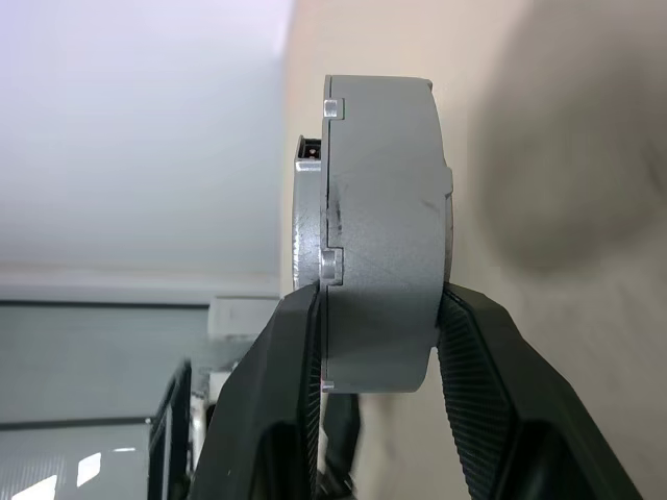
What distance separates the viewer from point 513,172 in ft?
0.524

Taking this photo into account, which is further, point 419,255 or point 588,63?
point 588,63

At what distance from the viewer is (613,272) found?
115 mm

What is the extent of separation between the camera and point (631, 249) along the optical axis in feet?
0.358

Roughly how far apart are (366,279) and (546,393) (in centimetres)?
3.9

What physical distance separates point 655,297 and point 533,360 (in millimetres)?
62

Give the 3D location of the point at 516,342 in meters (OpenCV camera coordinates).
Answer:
(0.032, 0.016, 0.070)

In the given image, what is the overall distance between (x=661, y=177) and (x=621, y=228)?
17mm

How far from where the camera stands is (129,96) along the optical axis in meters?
0.840

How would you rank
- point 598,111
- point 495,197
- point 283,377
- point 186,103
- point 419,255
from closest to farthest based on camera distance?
point 283,377 → point 419,255 → point 598,111 → point 495,197 → point 186,103

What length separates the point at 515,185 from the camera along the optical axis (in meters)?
0.159

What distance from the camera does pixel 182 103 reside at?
86.1 centimetres

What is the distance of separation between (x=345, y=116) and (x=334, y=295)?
0.044m

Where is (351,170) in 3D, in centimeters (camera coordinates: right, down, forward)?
(0.5, -1.8, 9.2)

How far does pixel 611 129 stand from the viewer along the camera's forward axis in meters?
0.116

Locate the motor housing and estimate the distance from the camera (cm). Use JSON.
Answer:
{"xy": [380, 208], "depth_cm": 8.9}

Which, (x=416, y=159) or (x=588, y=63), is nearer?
(x=416, y=159)

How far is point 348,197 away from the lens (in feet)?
0.295
